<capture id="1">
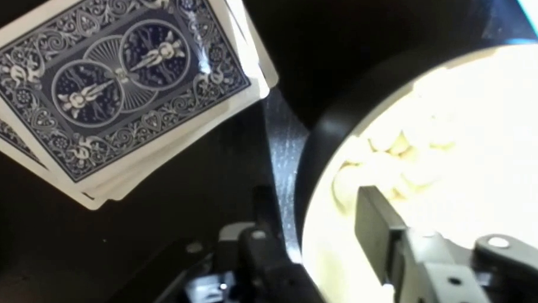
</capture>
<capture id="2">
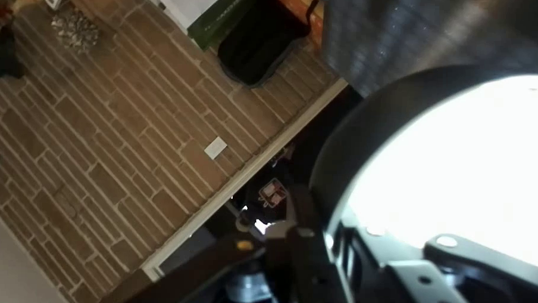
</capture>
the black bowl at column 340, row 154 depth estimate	150 millimeters.
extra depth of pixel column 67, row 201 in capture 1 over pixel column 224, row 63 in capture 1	25 millimeters.
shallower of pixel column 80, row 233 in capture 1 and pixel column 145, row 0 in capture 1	Pixel column 145, row 0 in capture 1.
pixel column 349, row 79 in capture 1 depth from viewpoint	187 millimeters.
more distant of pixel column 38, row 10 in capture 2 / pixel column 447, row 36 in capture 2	Pixel column 38, row 10 in capture 2.
